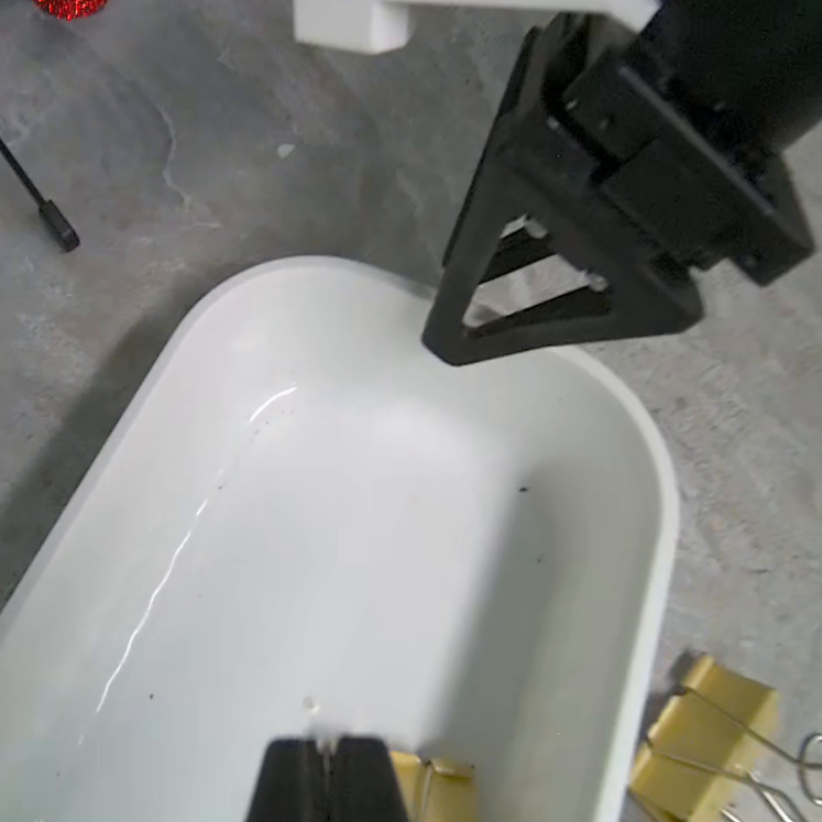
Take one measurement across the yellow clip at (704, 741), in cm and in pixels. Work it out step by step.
True size ≈ 5.2 cm
Opposite edges: (655, 820), (746, 678)
Apparent size = √((746 − 655)² + (820 − 678)²) = 169 px
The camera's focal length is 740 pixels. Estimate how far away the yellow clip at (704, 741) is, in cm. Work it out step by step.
Distance = focal length × true size / apparent size = 740 × 5.2 / 169 = 22.8 cm
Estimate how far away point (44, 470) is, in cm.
29.7
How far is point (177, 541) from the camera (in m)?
0.274
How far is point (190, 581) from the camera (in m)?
0.270
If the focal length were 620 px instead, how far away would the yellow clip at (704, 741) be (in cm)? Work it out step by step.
Distance = focal length × true size / apparent size = 620 × 5.2 / 169 = 19.1 cm
